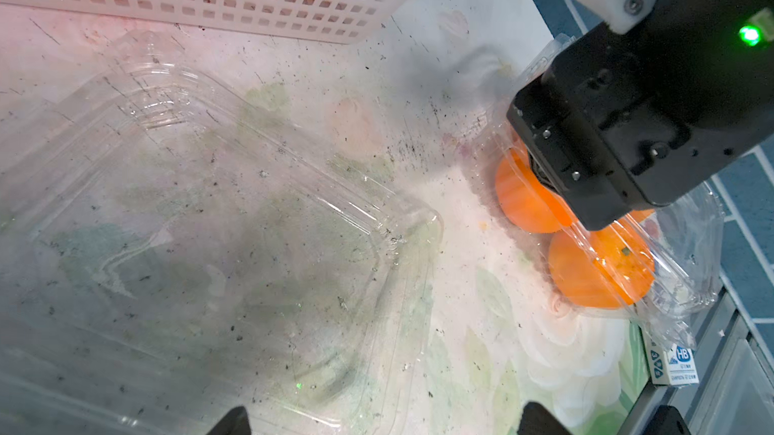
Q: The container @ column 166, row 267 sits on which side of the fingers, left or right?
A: Left.
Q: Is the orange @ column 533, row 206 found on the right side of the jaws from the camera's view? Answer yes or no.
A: Yes.
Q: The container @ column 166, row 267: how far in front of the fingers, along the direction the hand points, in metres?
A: 0.081 m.
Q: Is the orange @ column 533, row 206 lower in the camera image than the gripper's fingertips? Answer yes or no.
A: No.
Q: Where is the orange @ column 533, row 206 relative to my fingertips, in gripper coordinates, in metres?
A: Right: 0.109 m, then down: 0.021 m, then forward: 0.165 m.
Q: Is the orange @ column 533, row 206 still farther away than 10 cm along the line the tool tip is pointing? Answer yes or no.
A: Yes.
